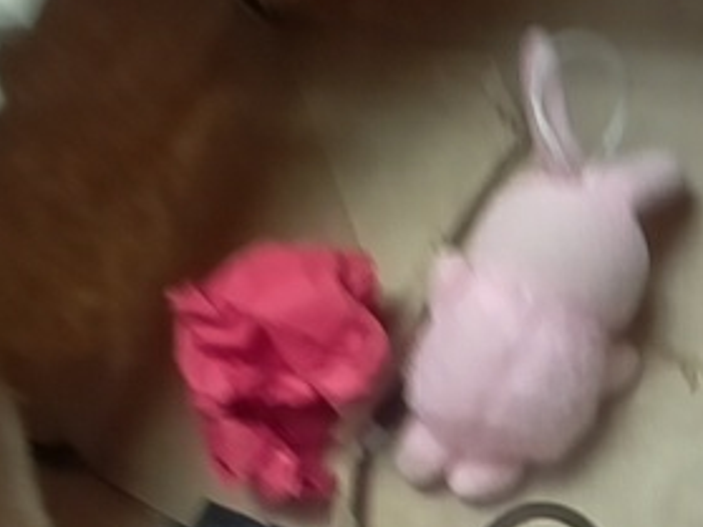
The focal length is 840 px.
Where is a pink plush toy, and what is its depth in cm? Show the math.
Location: (517, 356)
Endpoints: (446, 250), (639, 300)
Apparent span = sqrt((639 - 446)^2 + (300 - 250)^2) = 199 px
Physical span ≈ 4.3 cm
Distance = focal length * physical span / apparent span = 840 * 4.3 / 199 = 18.2 cm
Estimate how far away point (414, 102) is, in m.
0.237
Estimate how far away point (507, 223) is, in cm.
17.8
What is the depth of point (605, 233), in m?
0.173
